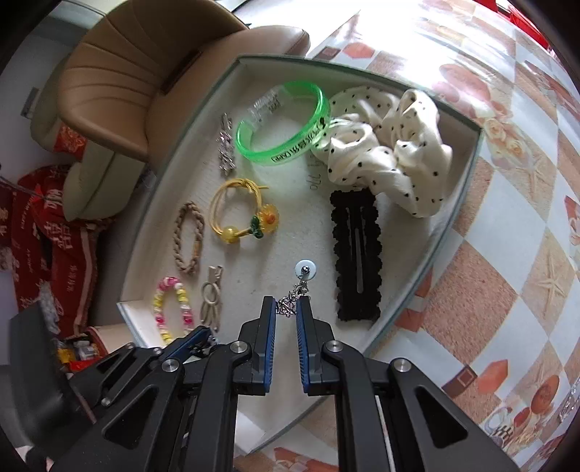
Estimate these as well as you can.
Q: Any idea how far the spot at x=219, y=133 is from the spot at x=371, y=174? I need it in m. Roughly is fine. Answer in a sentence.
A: The direct distance between the spot at x=219, y=133 and the spot at x=371, y=174 works out to 0.15 m.
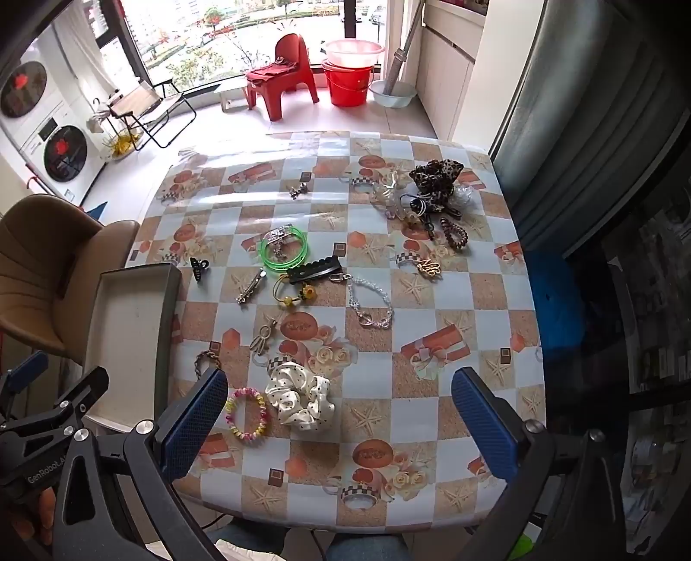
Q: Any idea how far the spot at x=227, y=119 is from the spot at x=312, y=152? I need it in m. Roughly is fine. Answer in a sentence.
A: The direct distance between the spot at x=227, y=119 and the spot at x=312, y=152 works out to 1.60 m.
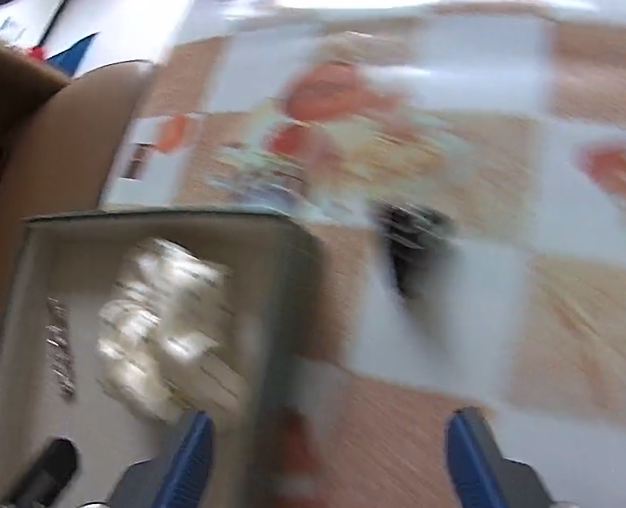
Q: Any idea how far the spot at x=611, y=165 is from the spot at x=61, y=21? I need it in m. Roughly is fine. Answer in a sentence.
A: The direct distance between the spot at x=611, y=165 and the spot at x=61, y=21 works out to 2.33 m.
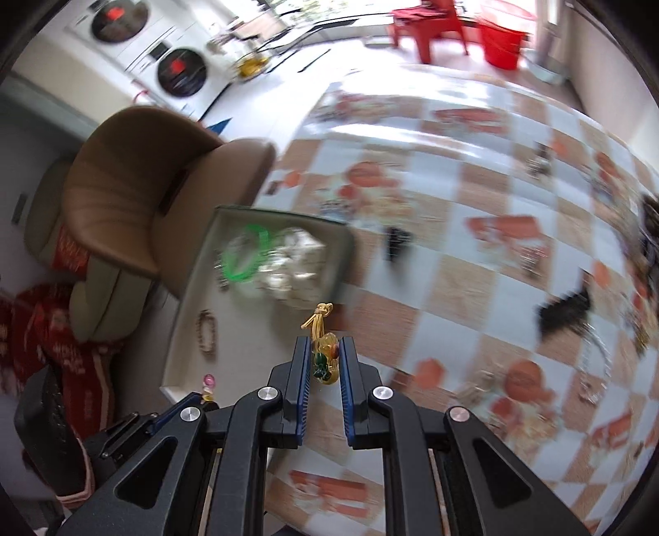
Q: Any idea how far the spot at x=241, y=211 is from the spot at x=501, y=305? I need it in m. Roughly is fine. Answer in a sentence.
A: The direct distance between the spot at x=241, y=211 and the spot at x=501, y=305 works out to 0.33 m.
